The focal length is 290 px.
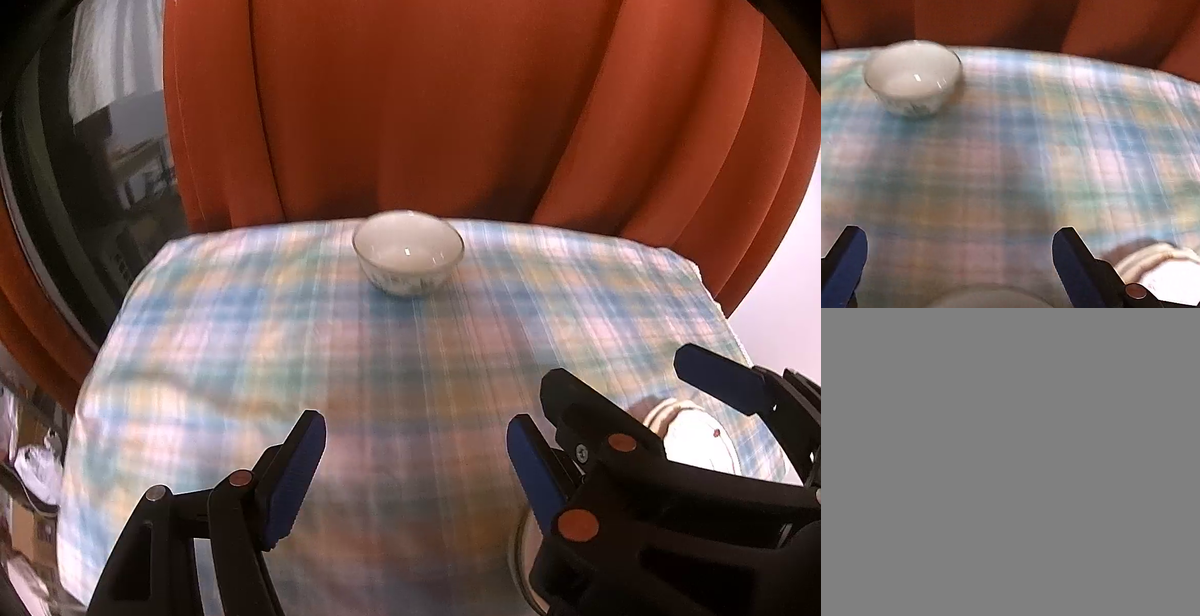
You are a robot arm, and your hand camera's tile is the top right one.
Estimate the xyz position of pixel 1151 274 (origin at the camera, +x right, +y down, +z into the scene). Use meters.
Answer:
(0.138, 0.111, 0.238)

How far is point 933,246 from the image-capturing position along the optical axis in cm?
27.3

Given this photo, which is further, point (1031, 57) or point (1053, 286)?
point (1031, 57)

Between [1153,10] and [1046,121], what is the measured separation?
301 millimetres

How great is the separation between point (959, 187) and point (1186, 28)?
519mm

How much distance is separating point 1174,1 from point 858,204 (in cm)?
58.6

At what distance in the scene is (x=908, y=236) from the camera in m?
0.27

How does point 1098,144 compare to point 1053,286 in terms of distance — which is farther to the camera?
point 1098,144

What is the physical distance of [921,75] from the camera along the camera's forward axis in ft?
1.24

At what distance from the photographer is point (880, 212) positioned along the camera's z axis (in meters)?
0.28

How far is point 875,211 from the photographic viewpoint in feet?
0.93

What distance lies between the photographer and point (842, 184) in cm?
29.3

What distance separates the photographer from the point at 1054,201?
33.1cm

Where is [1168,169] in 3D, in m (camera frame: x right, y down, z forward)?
(0.239, 0.023, 0.393)

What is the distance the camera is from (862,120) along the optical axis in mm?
356

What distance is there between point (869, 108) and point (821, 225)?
0.18 meters

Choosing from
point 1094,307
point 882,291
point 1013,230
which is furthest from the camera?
point 1013,230

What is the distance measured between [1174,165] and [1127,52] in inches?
9.46

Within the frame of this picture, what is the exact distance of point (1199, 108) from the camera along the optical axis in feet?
1.70

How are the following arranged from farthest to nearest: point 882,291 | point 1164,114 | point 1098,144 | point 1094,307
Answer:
point 1164,114 → point 1098,144 → point 882,291 → point 1094,307

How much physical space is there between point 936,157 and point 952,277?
14.5cm

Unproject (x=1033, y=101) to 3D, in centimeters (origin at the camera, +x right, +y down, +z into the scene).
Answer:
(3.5, -7.8, 43.2)

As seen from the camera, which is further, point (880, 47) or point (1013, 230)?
point (880, 47)
